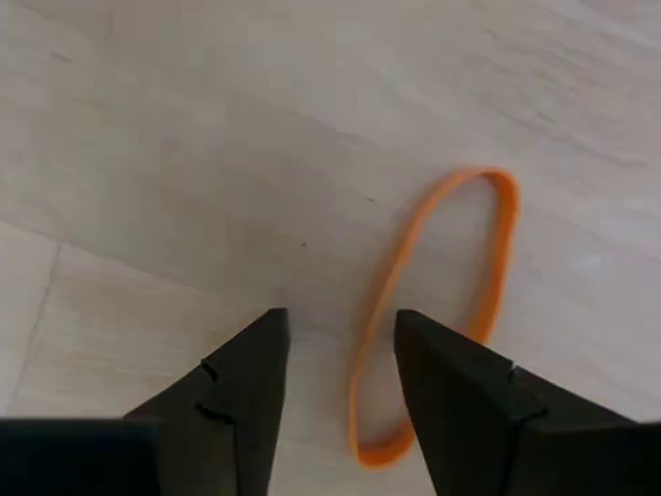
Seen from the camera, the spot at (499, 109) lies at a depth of 9.5 cm.
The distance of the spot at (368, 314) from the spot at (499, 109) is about 5.1 cm.
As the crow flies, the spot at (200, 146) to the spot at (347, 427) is 7.1 cm.
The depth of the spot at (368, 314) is 10.0 cm.
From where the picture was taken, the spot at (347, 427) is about 10.4 cm away.
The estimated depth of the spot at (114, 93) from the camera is 8.2 cm.
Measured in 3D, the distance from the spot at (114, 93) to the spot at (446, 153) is 6.8 cm.
